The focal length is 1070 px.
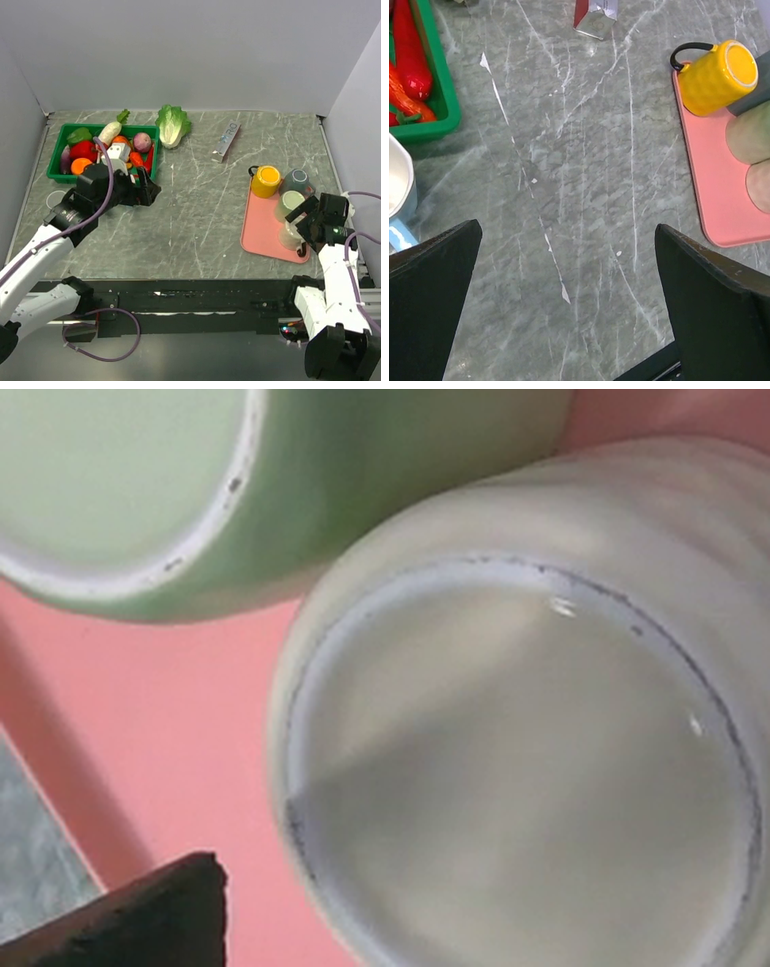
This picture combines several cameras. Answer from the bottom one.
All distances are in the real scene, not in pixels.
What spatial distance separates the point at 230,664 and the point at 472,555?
0.146 m

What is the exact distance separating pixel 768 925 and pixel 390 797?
52 mm

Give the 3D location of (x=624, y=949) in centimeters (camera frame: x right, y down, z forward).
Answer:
(3.0, 3.5, 13.2)

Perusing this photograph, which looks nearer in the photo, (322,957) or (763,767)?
(763,767)

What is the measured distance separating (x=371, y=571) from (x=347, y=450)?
2.3cm

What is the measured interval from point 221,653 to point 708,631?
0.166 meters

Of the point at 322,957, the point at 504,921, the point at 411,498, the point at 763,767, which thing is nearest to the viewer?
the point at 763,767

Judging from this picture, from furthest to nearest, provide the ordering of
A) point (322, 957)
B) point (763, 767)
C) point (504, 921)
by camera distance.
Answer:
point (322, 957) > point (504, 921) > point (763, 767)

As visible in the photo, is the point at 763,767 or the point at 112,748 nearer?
the point at 763,767

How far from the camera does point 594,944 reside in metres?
0.134

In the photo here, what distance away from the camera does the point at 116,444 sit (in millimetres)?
154

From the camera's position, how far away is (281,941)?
28.3 cm

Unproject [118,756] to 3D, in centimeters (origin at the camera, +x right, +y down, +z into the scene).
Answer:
(-6.8, 2.1, 29.3)

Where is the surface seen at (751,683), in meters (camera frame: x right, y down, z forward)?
(0.043, 0.001, 0.121)

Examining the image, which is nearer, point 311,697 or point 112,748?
point 311,697

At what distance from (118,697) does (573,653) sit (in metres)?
0.184

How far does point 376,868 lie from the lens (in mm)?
148

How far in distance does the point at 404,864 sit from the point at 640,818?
3.5 cm

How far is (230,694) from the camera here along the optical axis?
27.1 cm

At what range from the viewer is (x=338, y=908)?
15.2 cm

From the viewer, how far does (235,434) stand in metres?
0.144

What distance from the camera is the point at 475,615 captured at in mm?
131

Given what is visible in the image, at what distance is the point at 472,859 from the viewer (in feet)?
0.462
